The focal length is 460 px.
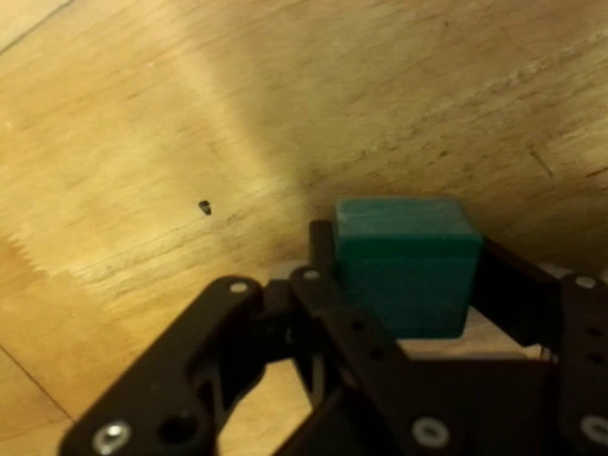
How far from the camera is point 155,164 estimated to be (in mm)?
178

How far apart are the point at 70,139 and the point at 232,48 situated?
0.075 meters

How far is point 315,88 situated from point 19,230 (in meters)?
0.144

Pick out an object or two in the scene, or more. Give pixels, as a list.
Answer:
- green block (406,285)

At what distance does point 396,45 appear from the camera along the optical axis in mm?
145

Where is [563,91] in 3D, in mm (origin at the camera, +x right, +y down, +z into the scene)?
(81, -43, 143)

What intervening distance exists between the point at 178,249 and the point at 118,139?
0.049m

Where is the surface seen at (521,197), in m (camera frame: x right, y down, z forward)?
(0.075, -0.011, 0.159)

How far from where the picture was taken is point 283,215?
0.177m

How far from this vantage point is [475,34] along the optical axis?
14.0cm

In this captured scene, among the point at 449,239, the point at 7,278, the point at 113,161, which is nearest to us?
the point at 449,239

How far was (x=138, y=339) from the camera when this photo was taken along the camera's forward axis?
22.0 cm

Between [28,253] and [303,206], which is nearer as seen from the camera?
[303,206]

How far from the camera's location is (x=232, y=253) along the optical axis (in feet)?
0.620

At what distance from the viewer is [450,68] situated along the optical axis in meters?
0.145

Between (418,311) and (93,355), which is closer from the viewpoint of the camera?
(418,311)

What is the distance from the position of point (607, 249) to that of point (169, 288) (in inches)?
6.77

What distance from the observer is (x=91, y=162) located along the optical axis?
18.2 centimetres
